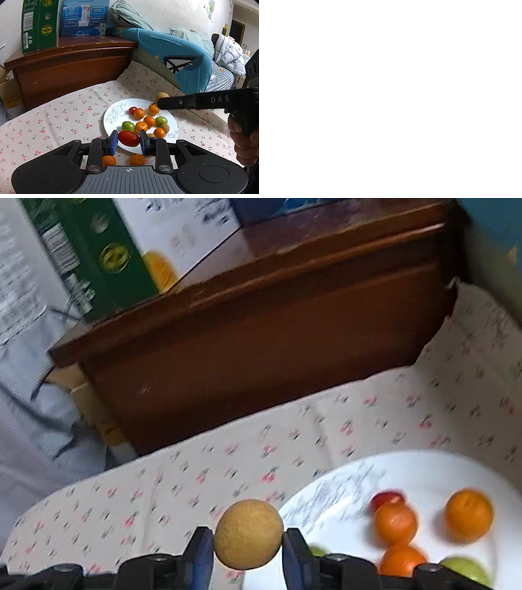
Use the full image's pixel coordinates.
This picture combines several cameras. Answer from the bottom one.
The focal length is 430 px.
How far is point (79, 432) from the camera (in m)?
0.735
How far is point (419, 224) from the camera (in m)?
0.336
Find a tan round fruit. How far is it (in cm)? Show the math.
Position in the image: (249, 535)
Edges: (238, 571), (258, 500)
Size in pixels = sqrt((258 - 238)^2 + (571 - 500)^2) = 74 px
Actual size: about 2.6 cm
Depth = focal length * actual size / size in pixels = 430 * 2.6 / 74 = 15.1 cm
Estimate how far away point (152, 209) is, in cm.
41.5
